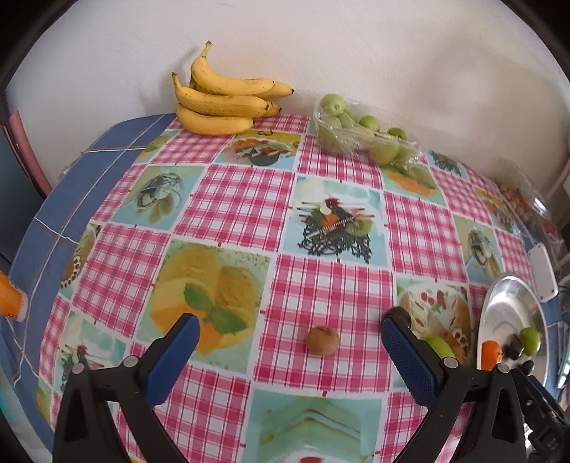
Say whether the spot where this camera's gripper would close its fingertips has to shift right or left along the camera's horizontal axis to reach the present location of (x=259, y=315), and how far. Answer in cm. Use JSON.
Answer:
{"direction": "left", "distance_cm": 2.6}

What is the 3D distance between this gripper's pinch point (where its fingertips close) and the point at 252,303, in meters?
0.07

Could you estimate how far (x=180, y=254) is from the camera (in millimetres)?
213

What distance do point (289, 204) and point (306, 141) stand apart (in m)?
0.15

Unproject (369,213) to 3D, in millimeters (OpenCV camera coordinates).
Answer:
(101, -47, 258)

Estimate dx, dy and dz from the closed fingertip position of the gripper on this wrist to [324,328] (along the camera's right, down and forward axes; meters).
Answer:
(0.029, 0.027, 0.035)

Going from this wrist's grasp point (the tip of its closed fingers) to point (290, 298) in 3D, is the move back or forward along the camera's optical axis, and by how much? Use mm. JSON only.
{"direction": "forward", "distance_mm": 67}

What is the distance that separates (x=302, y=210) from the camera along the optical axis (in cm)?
25.3

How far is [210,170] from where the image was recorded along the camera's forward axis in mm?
281

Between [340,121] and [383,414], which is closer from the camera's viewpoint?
[383,414]

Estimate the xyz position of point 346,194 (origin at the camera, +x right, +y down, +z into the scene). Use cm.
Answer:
(7.4, -7.2, 26.9)

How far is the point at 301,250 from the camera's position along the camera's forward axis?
225mm

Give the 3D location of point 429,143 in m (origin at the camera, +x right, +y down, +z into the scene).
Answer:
(0.312, -0.237, 0.368)

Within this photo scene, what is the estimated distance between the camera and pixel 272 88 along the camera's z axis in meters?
0.32

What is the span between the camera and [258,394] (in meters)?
0.15

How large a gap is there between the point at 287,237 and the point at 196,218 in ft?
0.36

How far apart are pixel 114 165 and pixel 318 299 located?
430 mm

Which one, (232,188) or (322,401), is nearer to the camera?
(322,401)

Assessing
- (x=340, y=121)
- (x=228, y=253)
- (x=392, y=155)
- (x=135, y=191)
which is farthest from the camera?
(x=340, y=121)

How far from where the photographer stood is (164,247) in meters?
0.22

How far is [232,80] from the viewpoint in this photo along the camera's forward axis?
0.28 metres

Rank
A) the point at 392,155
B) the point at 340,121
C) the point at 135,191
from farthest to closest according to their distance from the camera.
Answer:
the point at 340,121
the point at 392,155
the point at 135,191

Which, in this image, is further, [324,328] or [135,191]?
[135,191]

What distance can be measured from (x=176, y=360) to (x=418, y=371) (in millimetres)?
99

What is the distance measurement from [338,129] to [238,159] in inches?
5.87

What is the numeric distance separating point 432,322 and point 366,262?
102mm

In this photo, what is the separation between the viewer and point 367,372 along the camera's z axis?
0.17 m
